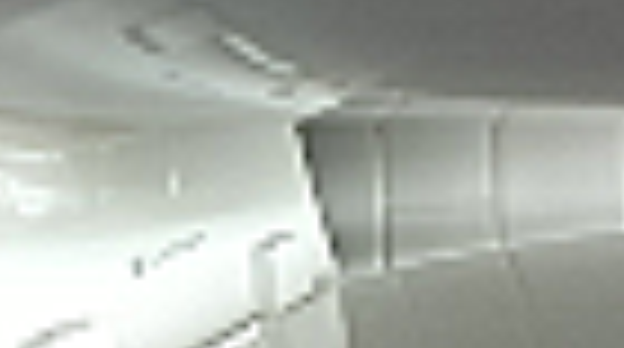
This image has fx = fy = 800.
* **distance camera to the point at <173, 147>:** 14.5 inches.
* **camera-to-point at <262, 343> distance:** 15.1 inches.
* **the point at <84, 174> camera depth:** 12.6 inches.
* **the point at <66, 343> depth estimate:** 11.5 inches.
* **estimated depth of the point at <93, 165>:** 12.8 inches.
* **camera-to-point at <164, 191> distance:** 14.0 inches.
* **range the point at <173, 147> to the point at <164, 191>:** 0.9 inches.
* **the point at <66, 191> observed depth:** 12.3 inches.
